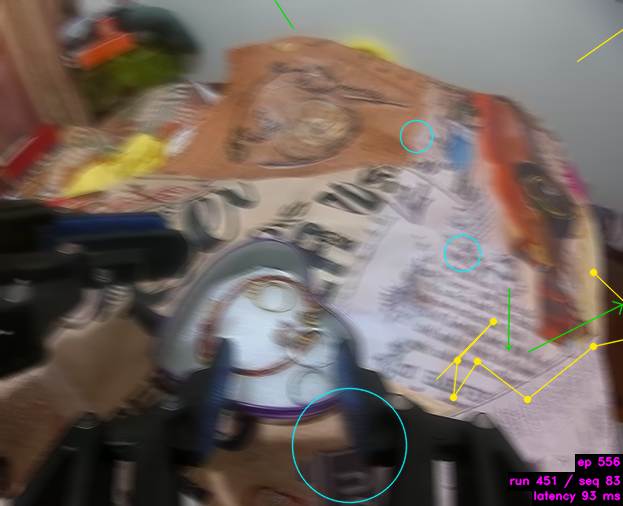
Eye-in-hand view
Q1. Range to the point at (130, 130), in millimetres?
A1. Depth: 751 millimetres.

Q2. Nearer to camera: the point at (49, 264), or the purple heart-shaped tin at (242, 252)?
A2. The point at (49, 264) is nearer the lens.

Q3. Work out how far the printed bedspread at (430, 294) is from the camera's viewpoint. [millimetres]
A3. Roughly 183 millimetres.

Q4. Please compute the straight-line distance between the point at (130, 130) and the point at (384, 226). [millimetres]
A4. Roughly 921 millimetres.

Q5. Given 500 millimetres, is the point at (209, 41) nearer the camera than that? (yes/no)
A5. no

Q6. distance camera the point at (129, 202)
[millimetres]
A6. Somewhere near 267 millimetres.

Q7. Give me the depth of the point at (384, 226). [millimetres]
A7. It's 204 millimetres away.

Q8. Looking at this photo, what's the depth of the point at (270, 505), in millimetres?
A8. That's 101 millimetres.

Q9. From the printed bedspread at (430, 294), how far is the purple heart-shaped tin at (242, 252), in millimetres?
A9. Close to 125 millimetres.

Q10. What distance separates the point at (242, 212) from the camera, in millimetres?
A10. The point at (242, 212) sits about 252 millimetres away.

